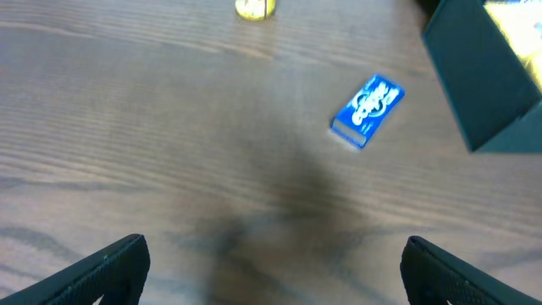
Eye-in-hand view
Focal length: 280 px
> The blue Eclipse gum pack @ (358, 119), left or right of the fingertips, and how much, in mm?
right: 80 mm
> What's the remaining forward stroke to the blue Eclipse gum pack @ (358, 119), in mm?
175 mm
